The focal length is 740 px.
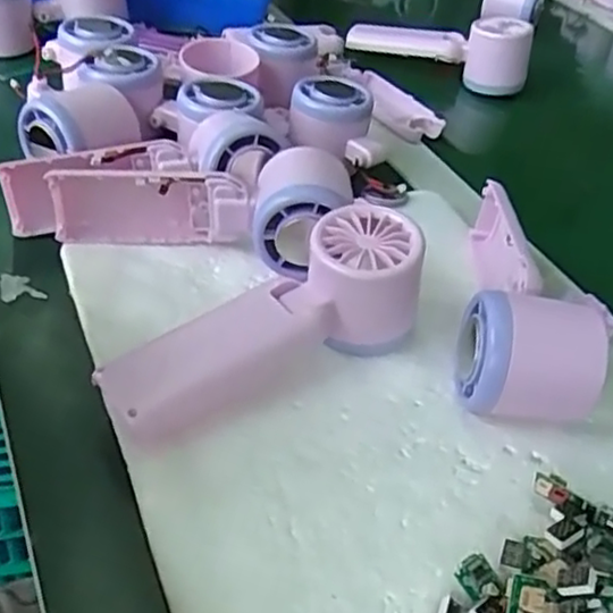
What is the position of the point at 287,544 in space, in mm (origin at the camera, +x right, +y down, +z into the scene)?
(-7, 92, 282)

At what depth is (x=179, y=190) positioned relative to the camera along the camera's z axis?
404 millimetres

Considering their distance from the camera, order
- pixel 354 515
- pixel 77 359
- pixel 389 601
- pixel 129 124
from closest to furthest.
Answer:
pixel 389 601 < pixel 354 515 < pixel 129 124 < pixel 77 359

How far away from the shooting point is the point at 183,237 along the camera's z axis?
42.3cm

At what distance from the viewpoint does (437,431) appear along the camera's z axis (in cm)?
33.7

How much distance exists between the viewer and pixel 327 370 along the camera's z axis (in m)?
0.359

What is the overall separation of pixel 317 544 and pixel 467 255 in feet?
0.735

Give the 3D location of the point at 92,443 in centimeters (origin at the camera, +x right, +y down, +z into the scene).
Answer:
(-20.4, 13.1, 69.8)

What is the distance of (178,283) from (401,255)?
12.8 cm

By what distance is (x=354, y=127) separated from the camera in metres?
0.502

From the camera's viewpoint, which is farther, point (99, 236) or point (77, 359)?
point (77, 359)

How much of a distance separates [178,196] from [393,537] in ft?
0.714

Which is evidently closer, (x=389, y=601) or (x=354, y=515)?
(x=389, y=601)

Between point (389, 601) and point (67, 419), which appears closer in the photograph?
point (389, 601)

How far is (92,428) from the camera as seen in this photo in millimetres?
696

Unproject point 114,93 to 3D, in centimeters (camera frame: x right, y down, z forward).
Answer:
(-12.3, -13.5, 47.6)

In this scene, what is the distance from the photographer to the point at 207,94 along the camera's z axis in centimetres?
48.2

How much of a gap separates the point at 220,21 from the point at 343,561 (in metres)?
0.531

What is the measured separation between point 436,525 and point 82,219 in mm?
249

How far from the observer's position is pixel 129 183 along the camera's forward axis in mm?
397

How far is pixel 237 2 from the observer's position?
0.680 metres

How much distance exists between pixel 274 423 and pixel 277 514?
0.047m

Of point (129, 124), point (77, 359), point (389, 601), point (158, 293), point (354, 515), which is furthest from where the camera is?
point (77, 359)
